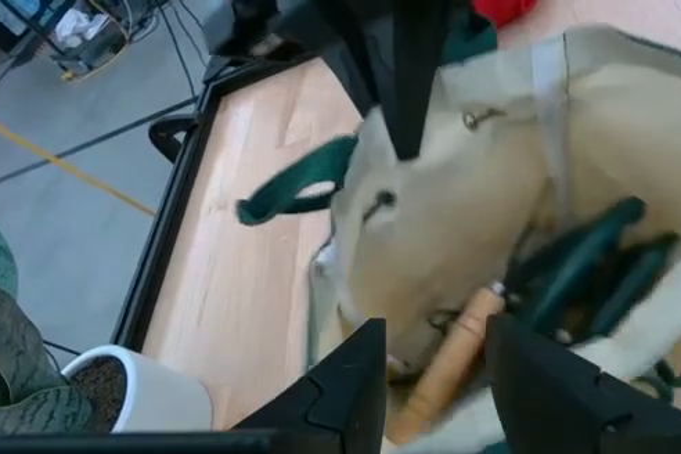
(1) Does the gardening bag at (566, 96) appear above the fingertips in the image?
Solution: Yes.
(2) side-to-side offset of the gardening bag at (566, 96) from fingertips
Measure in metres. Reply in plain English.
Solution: Centering the tool tip on the gardening bag at (566, 96) calls for a sideways translation of 0.069 m to the right.
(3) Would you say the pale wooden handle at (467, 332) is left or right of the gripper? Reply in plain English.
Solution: To bring the tool in line with the pale wooden handle at (467, 332), nudge it right.
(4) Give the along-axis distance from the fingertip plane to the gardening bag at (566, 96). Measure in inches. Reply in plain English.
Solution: Ignoring sideways offset, the gardening bag at (566, 96) is ahead of the fingertips along the tool axis by 4.6 in.
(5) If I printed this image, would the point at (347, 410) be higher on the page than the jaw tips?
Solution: No.
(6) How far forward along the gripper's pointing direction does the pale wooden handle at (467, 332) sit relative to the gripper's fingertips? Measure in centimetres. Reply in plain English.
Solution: The pale wooden handle at (467, 332) lies ahead of the gripper tips, along the gripper axis, by 10.4 cm.
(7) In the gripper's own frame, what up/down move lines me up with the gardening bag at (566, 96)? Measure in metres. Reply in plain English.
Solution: For the arm to point straight at the gardening bag at (566, 96), its up/down shift in the gripper's frame is 0.053 m up.
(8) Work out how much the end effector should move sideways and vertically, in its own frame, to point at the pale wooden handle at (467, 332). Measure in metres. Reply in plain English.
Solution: The in-plane displacement from the gripper axis to the pale wooden handle at (467, 332) amounts to 0.029 m to the right and 0.060 m down.
